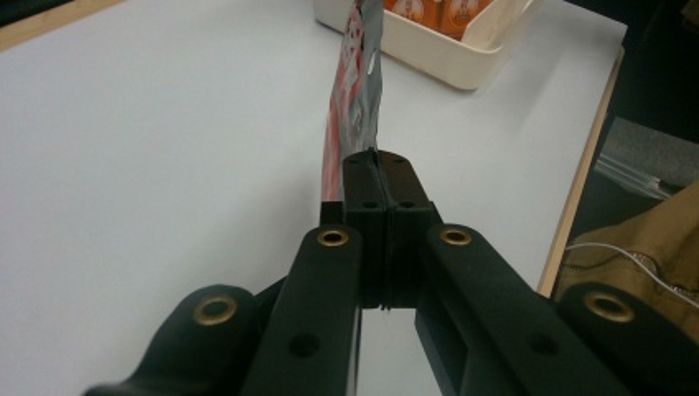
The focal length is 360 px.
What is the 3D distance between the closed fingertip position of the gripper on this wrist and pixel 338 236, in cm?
3.0

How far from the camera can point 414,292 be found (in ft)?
0.296

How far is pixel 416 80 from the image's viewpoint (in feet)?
1.233

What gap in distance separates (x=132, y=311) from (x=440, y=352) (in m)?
0.207

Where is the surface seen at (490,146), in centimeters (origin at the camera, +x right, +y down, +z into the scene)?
(13.0, -4.8, 32.9)

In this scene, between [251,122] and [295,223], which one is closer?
[295,223]

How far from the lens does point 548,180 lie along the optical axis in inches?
12.27

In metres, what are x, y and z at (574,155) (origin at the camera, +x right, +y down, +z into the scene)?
(0.211, -0.040, 0.334)

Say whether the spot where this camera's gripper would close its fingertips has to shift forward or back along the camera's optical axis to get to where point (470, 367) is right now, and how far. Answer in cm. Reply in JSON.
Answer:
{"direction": "back", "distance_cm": 4.9}

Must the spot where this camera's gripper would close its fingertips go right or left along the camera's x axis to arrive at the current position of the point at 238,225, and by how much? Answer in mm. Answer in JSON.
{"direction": "left", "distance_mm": 84}

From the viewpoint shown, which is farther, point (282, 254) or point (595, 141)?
point (595, 141)

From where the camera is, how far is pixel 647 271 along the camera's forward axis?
27.8 cm

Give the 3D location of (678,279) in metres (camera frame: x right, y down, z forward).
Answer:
(0.250, 0.062, 0.270)

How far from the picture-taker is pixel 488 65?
33.5 centimetres

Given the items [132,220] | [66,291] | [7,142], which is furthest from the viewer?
[7,142]

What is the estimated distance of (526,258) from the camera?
264 mm

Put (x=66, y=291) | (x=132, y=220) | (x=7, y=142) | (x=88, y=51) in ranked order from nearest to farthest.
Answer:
(x=66, y=291), (x=132, y=220), (x=7, y=142), (x=88, y=51)

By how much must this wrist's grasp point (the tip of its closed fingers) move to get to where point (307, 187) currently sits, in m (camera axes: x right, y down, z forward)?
(-0.038, -0.004, 0.173)

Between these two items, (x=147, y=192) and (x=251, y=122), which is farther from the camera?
(x=251, y=122)

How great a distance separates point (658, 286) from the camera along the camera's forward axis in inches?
10.64

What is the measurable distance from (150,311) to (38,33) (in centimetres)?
34.6

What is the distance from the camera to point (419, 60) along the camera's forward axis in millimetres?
364

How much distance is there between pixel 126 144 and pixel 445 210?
262 millimetres

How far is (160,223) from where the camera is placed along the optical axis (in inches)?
9.80

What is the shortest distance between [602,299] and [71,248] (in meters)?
0.283

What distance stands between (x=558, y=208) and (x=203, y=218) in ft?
0.916

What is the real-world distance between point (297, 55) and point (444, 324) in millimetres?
363
